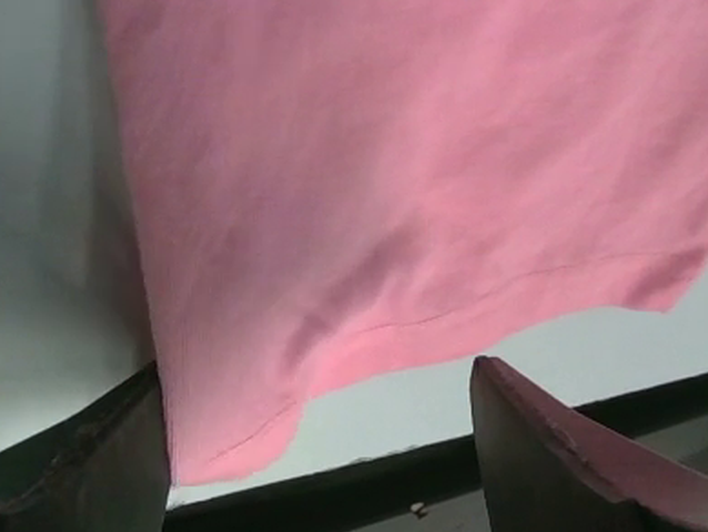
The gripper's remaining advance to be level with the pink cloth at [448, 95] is 4.1 centimeters.
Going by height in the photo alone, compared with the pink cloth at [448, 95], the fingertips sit lower.
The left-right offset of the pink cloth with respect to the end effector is 2.7 centimeters to the right.
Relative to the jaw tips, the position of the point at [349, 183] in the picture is higher.
